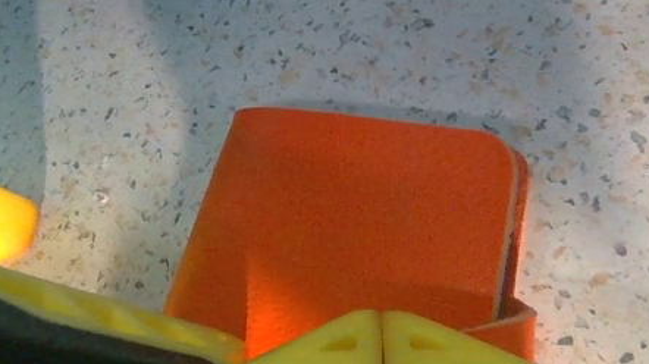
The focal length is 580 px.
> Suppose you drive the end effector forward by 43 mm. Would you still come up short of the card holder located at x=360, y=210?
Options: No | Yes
No
